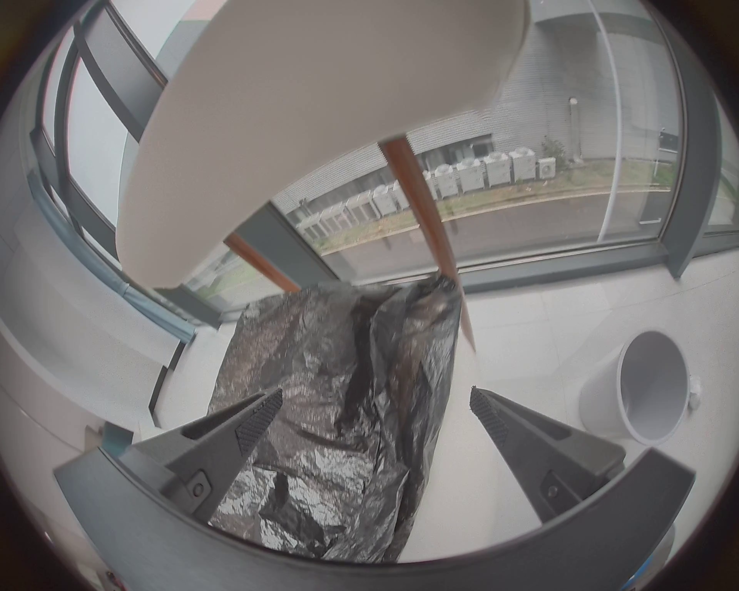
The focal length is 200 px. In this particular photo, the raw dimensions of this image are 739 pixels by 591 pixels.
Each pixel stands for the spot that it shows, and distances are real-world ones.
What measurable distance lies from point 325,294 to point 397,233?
495mm

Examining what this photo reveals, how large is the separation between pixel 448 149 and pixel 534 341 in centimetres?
58.9

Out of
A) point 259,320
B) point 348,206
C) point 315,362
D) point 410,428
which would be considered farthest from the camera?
point 348,206

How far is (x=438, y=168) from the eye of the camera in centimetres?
44.7

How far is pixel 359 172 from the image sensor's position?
0.493 m

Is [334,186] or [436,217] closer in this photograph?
[436,217]

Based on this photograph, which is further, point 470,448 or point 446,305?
point 470,448

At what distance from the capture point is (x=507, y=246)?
60.8 centimetres

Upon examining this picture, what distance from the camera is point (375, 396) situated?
0.164m

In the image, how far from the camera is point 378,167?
18.56 inches

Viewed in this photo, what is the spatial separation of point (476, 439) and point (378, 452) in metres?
0.475

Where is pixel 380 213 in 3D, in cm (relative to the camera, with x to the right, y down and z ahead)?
(3.2, -25.7, 59.7)

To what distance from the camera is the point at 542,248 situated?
569 mm

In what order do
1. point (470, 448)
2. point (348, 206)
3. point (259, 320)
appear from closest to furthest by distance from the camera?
point (259, 320)
point (470, 448)
point (348, 206)

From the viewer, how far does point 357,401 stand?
6.71 inches

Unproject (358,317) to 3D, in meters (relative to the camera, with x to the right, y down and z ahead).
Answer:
(-0.011, 0.022, 0.199)

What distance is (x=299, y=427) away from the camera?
0.162m

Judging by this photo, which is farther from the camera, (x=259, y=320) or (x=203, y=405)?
(x=203, y=405)

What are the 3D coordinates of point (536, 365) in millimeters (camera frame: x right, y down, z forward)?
(479, 201, 452)

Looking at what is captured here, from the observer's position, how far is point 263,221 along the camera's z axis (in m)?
0.568

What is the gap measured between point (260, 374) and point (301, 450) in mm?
98

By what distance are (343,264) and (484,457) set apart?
0.820 meters

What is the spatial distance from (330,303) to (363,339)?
5.8 cm
